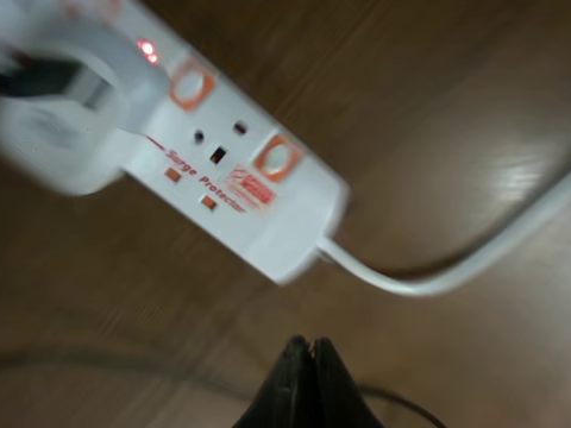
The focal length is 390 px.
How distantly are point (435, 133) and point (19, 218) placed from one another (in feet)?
0.800

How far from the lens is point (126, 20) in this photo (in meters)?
0.183

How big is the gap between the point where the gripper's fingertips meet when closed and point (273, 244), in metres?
0.117

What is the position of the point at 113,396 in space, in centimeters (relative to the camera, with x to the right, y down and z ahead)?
(-11.1, 11.9, 25.8)

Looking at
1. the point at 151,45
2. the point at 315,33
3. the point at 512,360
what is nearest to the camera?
the point at 151,45

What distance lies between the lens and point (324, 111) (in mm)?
217

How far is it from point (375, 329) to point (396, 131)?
129 millimetres

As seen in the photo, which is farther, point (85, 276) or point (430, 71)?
point (85, 276)

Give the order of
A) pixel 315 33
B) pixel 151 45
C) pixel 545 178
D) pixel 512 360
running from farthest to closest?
pixel 512 360 → pixel 545 178 → pixel 315 33 → pixel 151 45

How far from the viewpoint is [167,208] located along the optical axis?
229 millimetres

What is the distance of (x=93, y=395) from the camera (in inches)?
10.14

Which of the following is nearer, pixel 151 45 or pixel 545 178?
pixel 151 45

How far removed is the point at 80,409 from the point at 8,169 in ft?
0.517

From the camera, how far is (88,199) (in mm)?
226

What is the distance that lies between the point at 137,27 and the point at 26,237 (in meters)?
0.136

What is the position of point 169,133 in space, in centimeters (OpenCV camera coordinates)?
(-5.6, -3.9, 19.2)

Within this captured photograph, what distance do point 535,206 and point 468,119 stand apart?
0.074 metres

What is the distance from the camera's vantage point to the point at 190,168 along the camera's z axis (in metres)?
0.197

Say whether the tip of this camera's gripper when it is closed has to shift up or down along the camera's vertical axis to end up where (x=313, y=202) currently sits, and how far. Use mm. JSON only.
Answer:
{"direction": "up", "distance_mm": 41}

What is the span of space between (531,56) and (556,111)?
3.7 centimetres

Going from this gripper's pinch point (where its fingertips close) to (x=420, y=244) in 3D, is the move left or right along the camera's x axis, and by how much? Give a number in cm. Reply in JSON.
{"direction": "right", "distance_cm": 7.9}

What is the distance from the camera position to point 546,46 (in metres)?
0.210

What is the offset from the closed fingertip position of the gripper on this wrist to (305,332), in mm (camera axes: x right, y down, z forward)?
(6, 42, 156)

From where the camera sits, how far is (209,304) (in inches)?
9.62

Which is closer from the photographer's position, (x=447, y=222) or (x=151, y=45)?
(x=151, y=45)

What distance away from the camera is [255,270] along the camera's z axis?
0.786ft

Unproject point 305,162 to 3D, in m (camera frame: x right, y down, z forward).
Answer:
(0.011, -0.027, 0.202)
